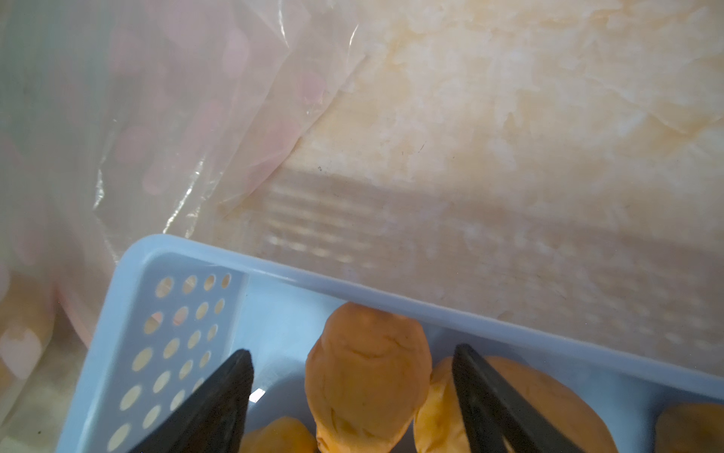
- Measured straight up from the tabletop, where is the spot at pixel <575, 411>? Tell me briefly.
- It's 1.6 inches up.
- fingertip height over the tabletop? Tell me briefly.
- The drop is 2.9 inches.
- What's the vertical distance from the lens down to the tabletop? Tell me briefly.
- It's 6.9 inches up.
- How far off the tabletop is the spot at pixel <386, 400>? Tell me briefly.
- It's 2.5 inches up.
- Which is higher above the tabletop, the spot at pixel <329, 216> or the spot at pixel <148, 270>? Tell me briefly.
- It's the spot at pixel <148, 270>.
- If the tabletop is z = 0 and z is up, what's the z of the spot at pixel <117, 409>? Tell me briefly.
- It's 2.7 inches up.
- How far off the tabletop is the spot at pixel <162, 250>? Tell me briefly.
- Its height is 3.1 inches.
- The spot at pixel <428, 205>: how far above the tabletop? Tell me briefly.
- It's 0.0 inches up.
